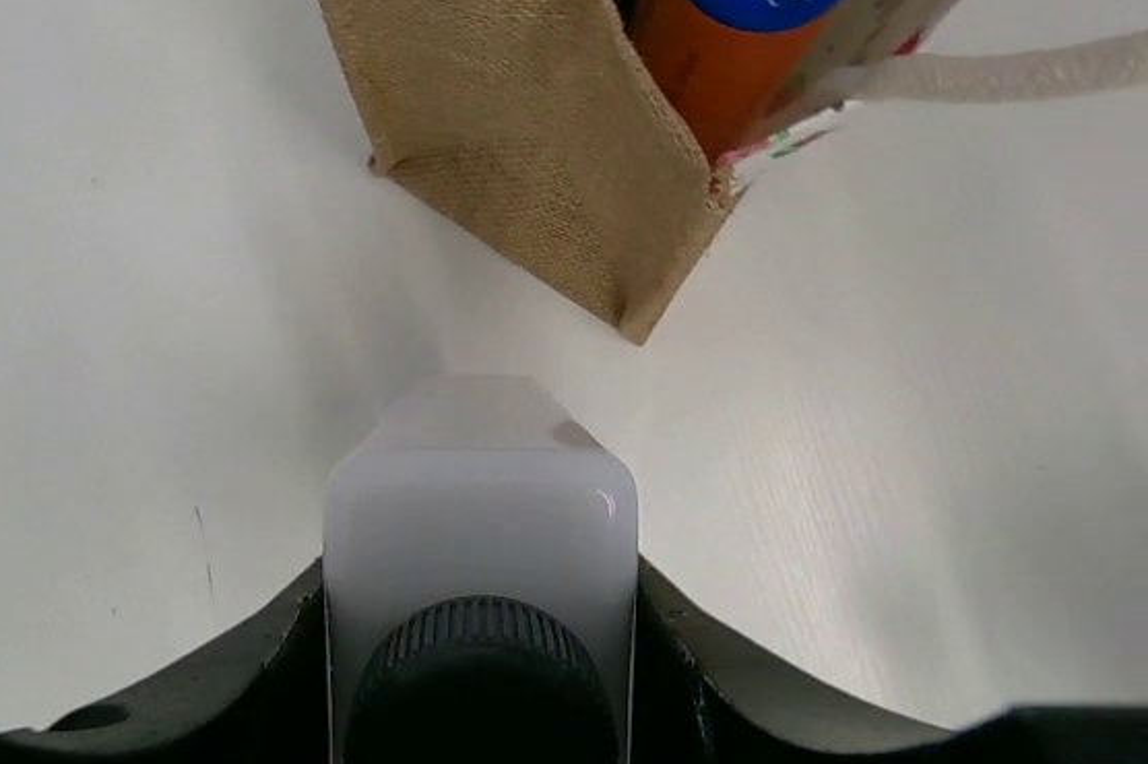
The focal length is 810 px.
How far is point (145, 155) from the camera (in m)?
0.334
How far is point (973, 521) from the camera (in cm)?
33.4
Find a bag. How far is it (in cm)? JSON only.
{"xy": [513, 110], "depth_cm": 25.7}
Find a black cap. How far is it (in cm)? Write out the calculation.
Position in the image: (480, 736)
Edges: (345, 739), (616, 739)
Span in pixels = 616 − 345 = 271 px
Real span ≈ 3.3 cm
Depth = focal length × real span / span in pixels = 810 × 3.3 / 271 = 9.9 cm
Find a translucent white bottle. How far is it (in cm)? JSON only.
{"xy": [480, 523], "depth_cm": 11.4}
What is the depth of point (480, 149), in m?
0.294
